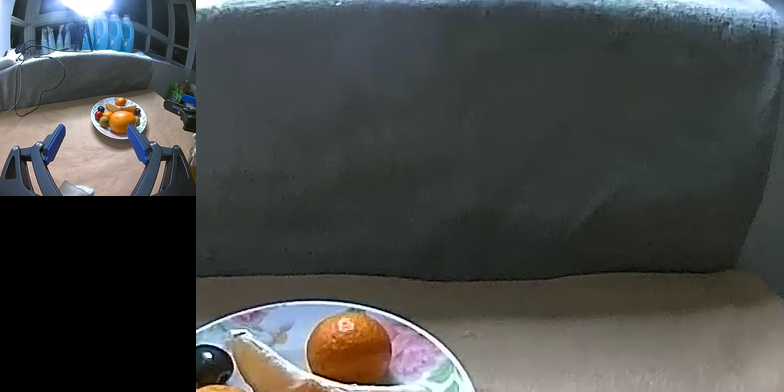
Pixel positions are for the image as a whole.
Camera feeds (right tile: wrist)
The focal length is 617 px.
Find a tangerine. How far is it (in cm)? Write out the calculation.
Pixel: (348, 345)
Edges: (308, 342), (391, 350)
Apparent size = √((391 − 308)² + (350 − 342)²) = 83 px
True size ≈ 4.0 cm
Depth = focal length × true size / apparent size = 617 × 4.0 / 83 = 29.7 cm
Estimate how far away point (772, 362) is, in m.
0.313
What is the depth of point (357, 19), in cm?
31.4
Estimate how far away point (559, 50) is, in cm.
31.8
